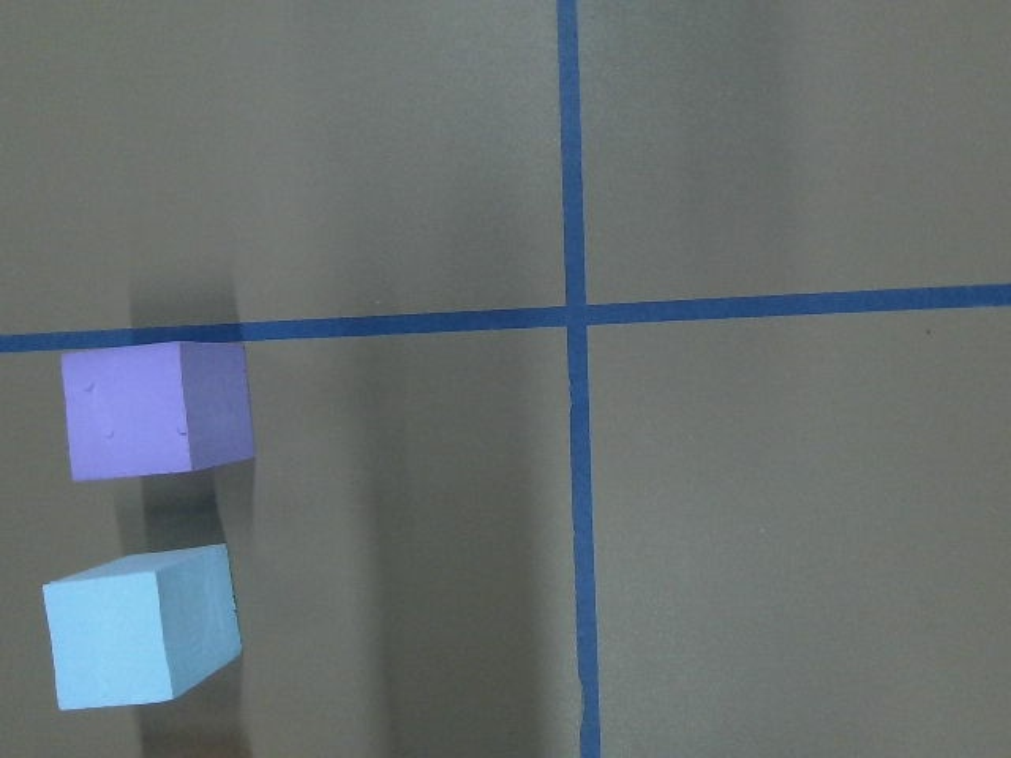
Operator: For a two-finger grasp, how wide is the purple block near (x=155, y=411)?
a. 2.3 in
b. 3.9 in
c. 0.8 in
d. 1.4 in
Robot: a
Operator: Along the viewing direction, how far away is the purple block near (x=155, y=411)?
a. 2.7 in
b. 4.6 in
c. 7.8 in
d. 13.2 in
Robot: d
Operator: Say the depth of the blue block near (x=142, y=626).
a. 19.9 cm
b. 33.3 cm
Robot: b
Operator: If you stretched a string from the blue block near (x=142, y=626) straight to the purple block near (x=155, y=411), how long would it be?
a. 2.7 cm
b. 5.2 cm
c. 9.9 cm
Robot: c
